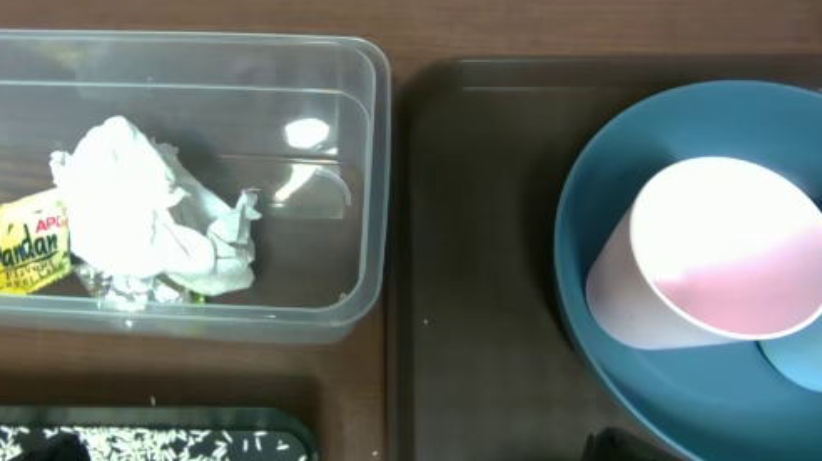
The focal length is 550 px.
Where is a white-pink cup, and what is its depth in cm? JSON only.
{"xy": [714, 274], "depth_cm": 26.0}
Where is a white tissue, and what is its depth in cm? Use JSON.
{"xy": [152, 226], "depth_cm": 25.3}
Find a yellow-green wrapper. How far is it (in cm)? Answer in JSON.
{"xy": [7, 239], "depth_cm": 30.8}
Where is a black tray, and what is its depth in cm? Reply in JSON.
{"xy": [498, 400], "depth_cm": 28.1}
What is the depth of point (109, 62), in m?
0.265
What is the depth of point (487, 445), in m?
0.274
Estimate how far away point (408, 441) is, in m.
0.277
